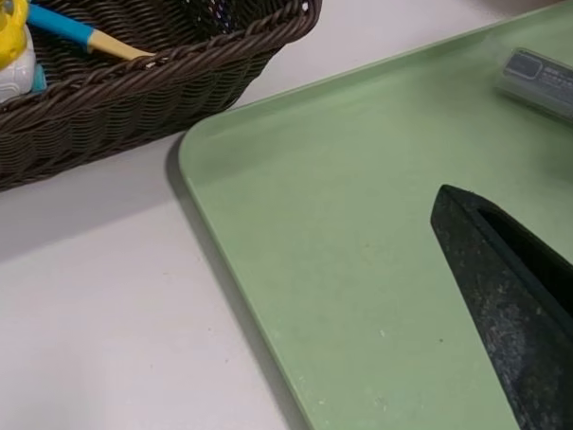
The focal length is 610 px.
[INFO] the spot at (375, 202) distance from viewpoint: 39 centimetres
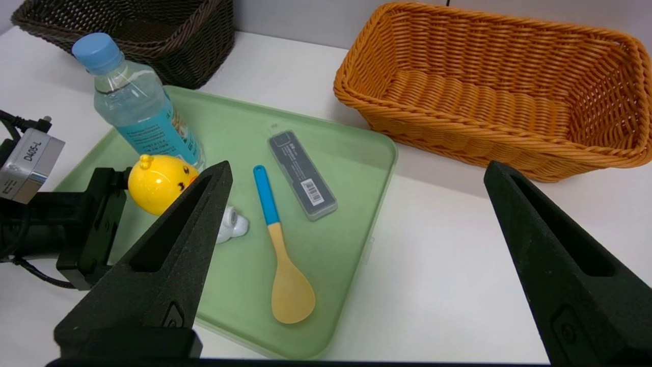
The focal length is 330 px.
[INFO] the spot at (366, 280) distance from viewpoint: 32 centimetres
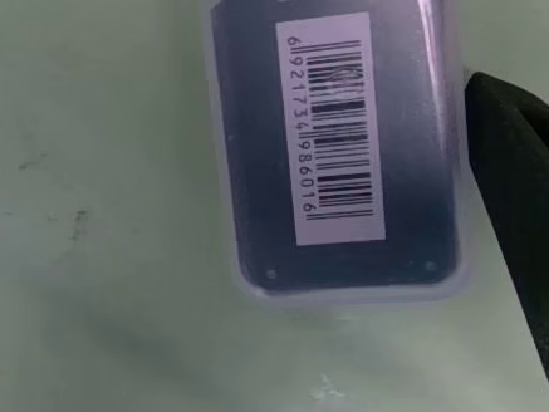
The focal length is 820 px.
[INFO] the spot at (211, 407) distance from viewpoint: 15 centimetres
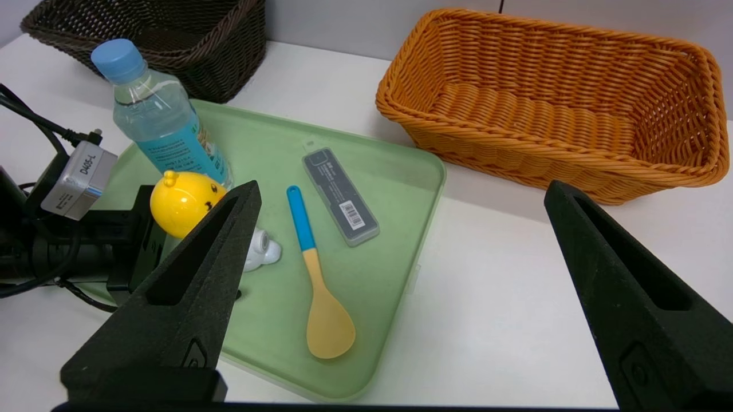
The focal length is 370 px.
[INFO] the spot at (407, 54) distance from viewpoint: 39 centimetres
